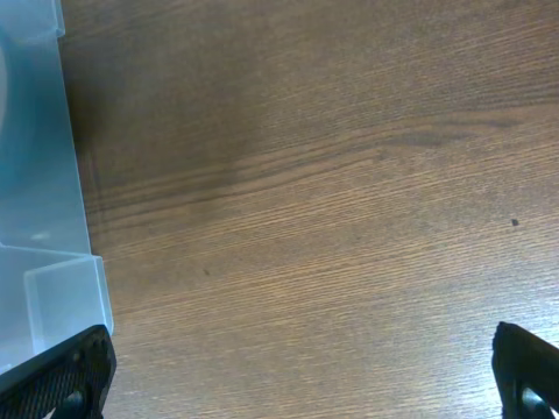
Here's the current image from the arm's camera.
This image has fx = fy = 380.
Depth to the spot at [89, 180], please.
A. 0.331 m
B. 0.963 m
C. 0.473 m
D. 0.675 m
A
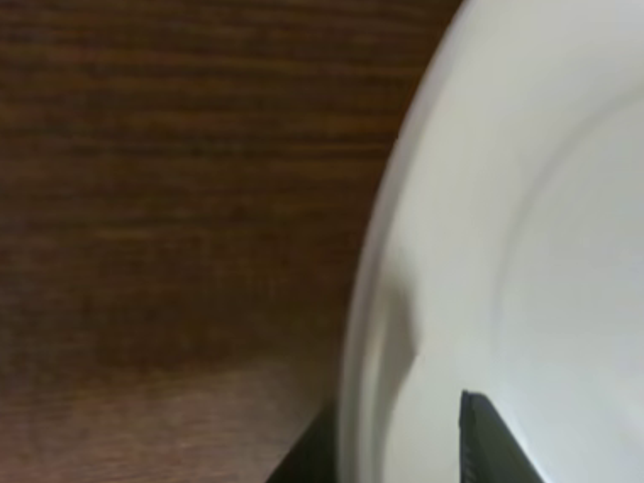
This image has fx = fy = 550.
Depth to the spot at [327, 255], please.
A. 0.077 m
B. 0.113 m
B
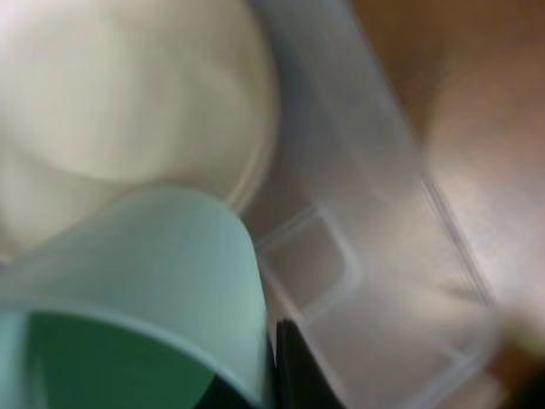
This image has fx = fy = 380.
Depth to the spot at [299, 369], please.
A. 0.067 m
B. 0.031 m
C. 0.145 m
A
